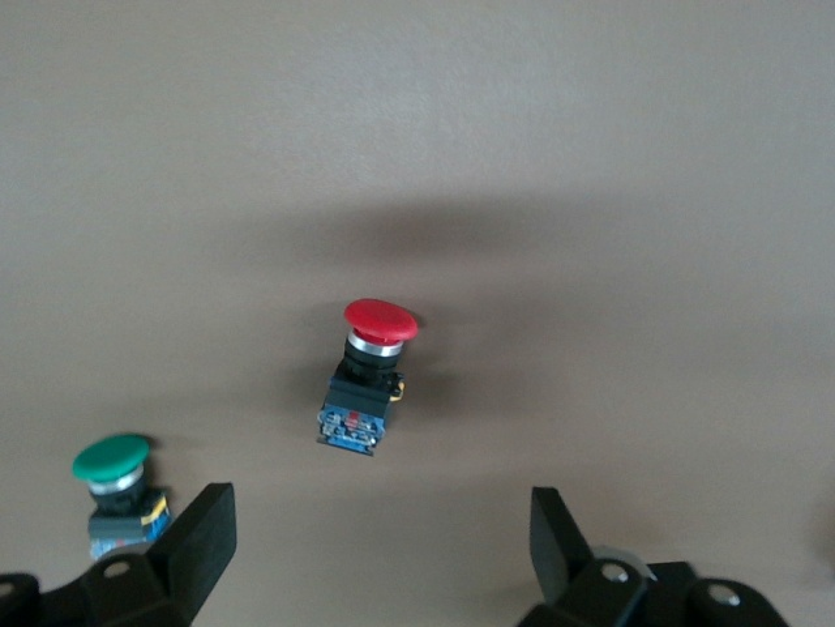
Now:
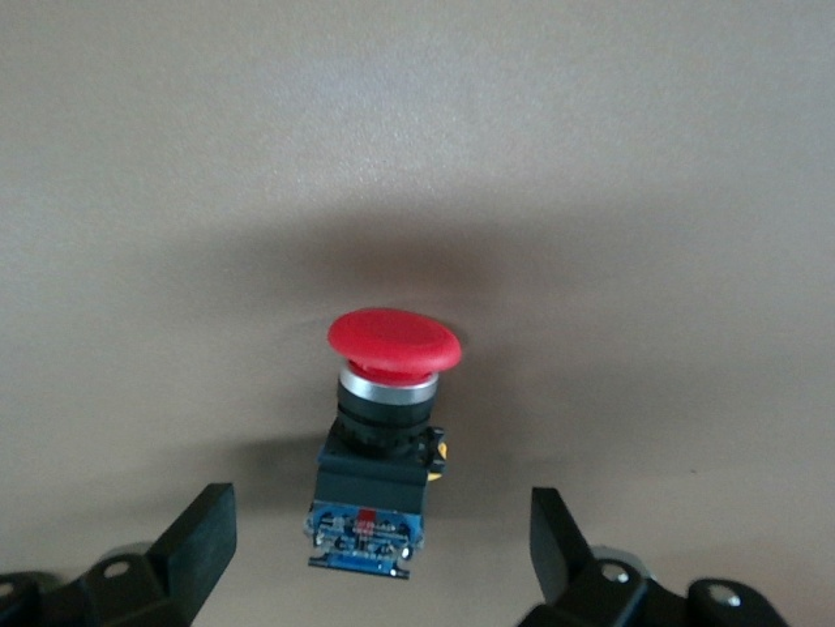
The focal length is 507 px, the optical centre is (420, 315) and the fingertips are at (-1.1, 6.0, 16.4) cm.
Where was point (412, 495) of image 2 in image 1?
[380, 407]
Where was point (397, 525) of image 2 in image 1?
[370, 424]
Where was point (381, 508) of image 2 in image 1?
[362, 412]
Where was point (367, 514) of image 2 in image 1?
[353, 415]
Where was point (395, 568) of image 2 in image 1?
[366, 449]
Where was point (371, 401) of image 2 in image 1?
[363, 352]
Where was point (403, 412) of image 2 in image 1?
[381, 360]
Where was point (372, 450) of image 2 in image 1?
[361, 379]
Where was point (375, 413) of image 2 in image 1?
[364, 358]
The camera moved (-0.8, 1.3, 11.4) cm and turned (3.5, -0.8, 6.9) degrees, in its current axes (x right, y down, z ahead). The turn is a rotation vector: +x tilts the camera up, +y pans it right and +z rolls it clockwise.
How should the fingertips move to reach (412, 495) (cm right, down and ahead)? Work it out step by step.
Match in image 1: (380, 407)
Lens distortion: small
With the camera's turn undone = (380, 407) rotated by (-3.5, 0.8, -6.9) degrees = (400, 443)
Disparity in y = 443 − 495 = -52 px
Pixels from centre = 443 − 315 = 128 px
Depth = (focal length × move down − pixels from centre × move ahead) ÷ disparity = (507 × 1.3 − 128 × 11.4) ÷ (-52) = (659.1 − 1459.2) ÷ (-52) = -800.1 ÷ (-52) = 15.4 cm
Right of the camera = (x − centre x) × depth ÷ focal length = (412 − 420) × 15.4 ÷ 507 = -0.2 cm
Down from the camera = (y − centre y) × depth ÷ focal length = (495 − 315) × 15.4 ÷ 507 = 5.5 cm
Offset = (right, down, depth) − fingertips = (-0.2, 5.5, 15.4) − (-1.1, 6.0, 16.4) = (0.9, -0.5, -1.0) cm
If I closed now, would that point be between the fingertips? yes
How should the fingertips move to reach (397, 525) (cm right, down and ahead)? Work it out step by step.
Match in image 1: (370, 424)
Lens distortion: small
With the camera's turn undone = (370, 424) rotated by (-3.5, 0.8, -6.9) degrees = (392, 462)
Disparity in y = 462 − 525 = -63 px
Pixels from centre = 462 − 315 = 147 px
Depth = (focal length × move down − pixels from centre × move ahead) ÷ disparity = (507 × 1.3 − 147 × 11.4) ÷ (-63) = (659.1 − 1675.8) ÷ (-63) = -1016.7 ÷ (-63) = 16.1 cm
Right of the camera = (x − centre x) × depth ÷ focal length = (397 − 420) × 16.1 ÷ 507 = -0.7 cm
Down from the camera = (y − centre y) × depth ÷ focal length = (525 − 315) × 16.1 ÷ 507 = 6.7 cm
Offset = (right, down, depth) − fingertips = (-0.7, 6.7, 16.1) − (-1.1, 6.0, 16.4) = (0.4, 0.7, -0.3) cm
If I closed now, would that point be between the fingertips? yes
